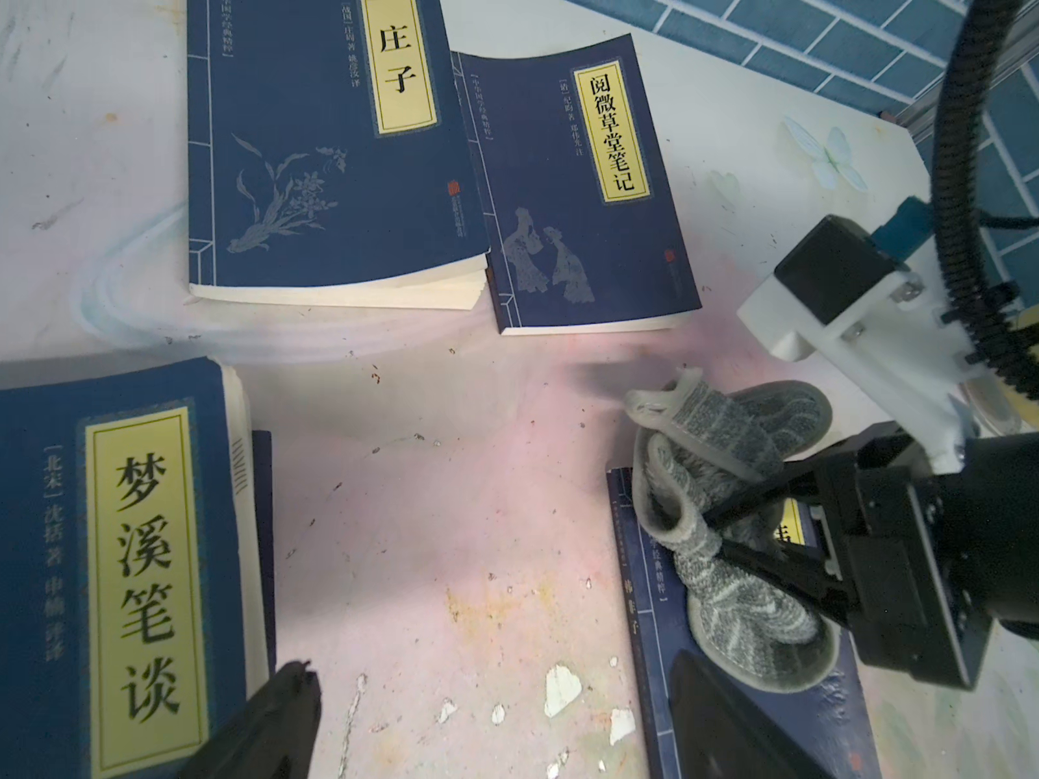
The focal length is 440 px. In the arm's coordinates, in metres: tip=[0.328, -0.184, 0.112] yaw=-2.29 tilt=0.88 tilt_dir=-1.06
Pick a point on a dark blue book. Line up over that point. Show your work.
Dark blue book: pixel (825, 720)
Going straight down, the gripper lands at: (404, 625)
Offset right in the picture ≈ 0.230 m
Offset up in the picture ≈ -0.051 m
Picture right, in the arm's axes = (cos(yaw), sin(yaw)) = (cos(-2.29), sin(-2.29)) = (-0.659, -0.752)
Picture up, in the arm's axes = (-sin(yaw), cos(yaw)) = (0.752, -0.659)
Move = offset right · picture right + offset up · picture up = 0.230 · (-0.659, -0.752) + (-0.051) · (0.752, -0.659) = (-0.190, -0.139) m
New position = tip + move = (0.328, -0.184) + (-0.190, -0.139) = (0.138, -0.323) m
Distance to move = √((-0.190)² + (-0.139)²) = 0.235 m
Already lined up (within 0.02 m)? 0.235 ≥ 0.02, so no
